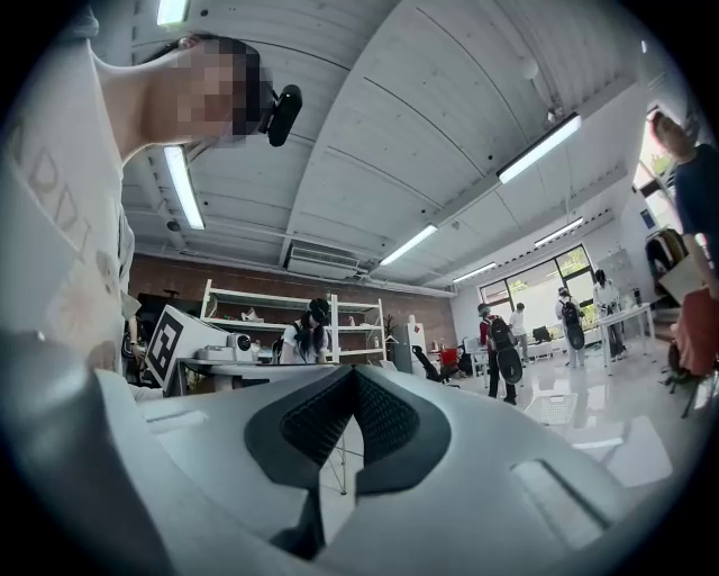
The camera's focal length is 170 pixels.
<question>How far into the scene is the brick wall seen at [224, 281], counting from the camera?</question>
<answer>around 2.68 meters</answer>
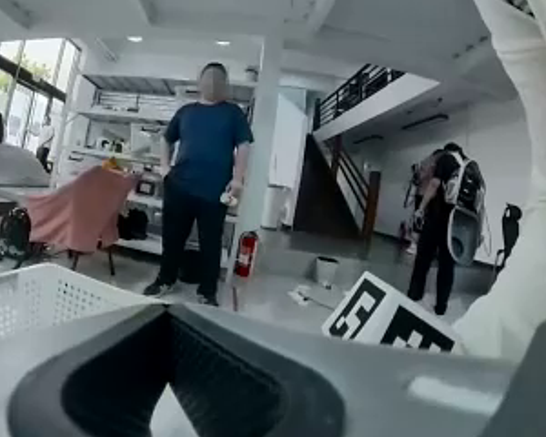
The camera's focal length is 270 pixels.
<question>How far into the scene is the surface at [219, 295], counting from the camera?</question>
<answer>around 2.27 meters</answer>
